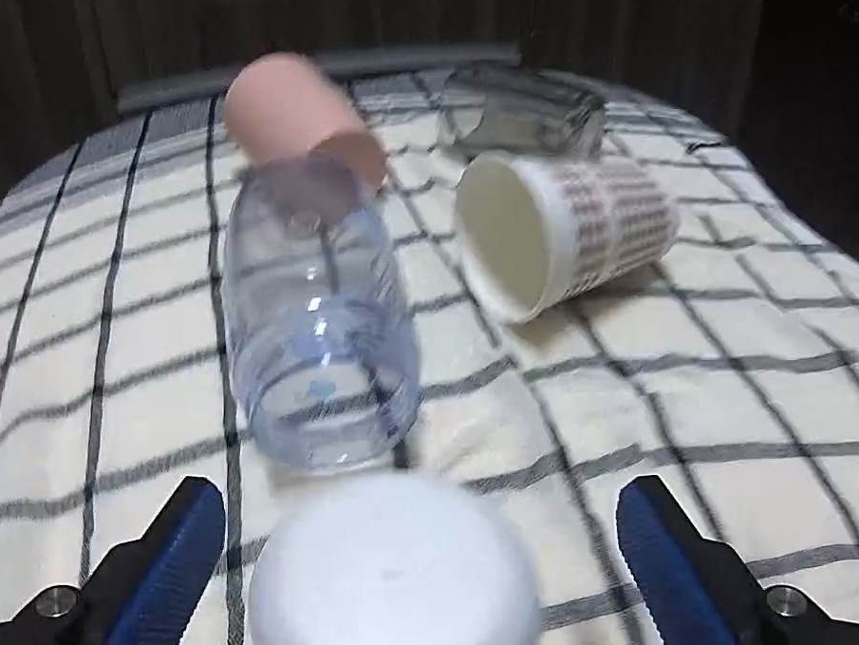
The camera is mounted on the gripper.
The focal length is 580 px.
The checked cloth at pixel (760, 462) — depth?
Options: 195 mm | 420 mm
195 mm
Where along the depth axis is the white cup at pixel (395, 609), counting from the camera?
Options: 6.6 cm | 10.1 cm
10.1 cm
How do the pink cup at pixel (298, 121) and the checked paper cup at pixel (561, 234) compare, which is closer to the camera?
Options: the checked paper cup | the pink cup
the checked paper cup
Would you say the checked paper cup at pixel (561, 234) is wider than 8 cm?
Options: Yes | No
No
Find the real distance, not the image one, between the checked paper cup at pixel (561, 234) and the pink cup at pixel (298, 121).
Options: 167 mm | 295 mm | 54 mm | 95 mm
167 mm
